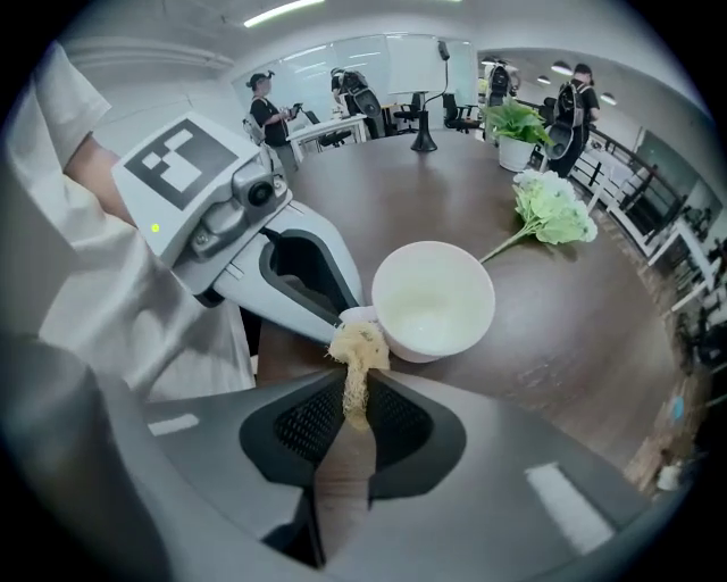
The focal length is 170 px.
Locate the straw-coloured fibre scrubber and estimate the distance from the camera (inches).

x=357, y=340, 4.2 inches

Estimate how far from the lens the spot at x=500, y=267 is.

Around 8.0 inches.

